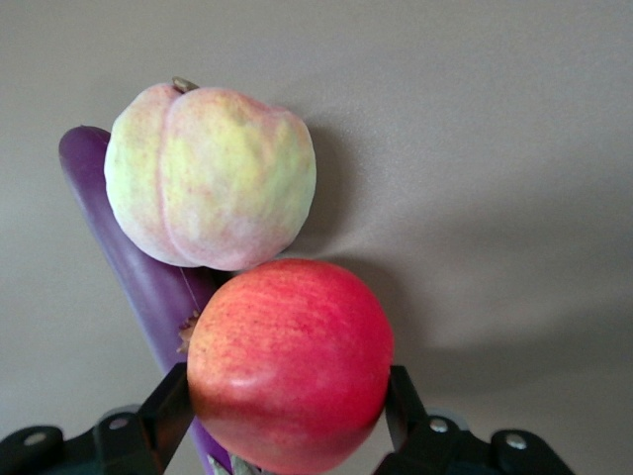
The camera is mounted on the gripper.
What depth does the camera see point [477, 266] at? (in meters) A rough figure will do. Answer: Around 0.16 meters
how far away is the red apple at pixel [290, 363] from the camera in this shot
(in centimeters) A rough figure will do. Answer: Around 12 centimeters
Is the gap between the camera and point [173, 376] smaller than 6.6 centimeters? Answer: No
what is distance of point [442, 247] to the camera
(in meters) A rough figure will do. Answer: Around 0.16 meters
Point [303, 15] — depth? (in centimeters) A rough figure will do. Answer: Around 17 centimeters
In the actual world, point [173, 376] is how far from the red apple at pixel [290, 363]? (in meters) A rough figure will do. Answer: Around 0.05 meters
